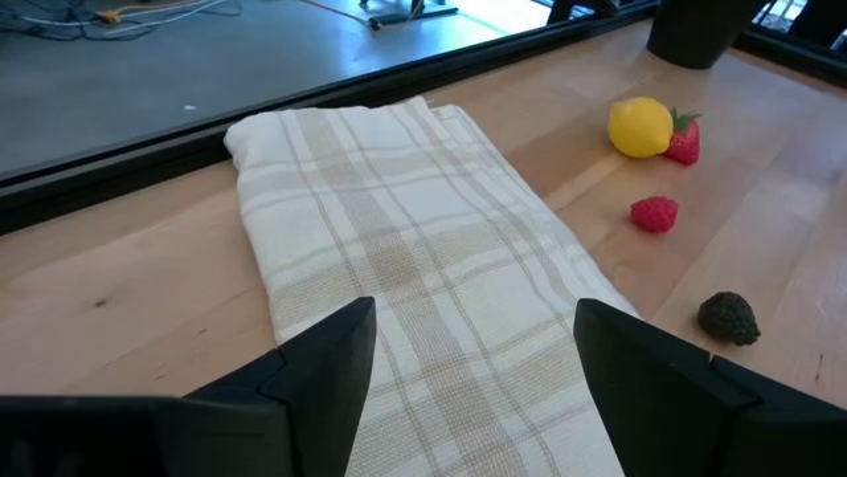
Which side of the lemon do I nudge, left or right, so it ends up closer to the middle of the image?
right
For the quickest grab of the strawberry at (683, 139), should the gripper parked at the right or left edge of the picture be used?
right
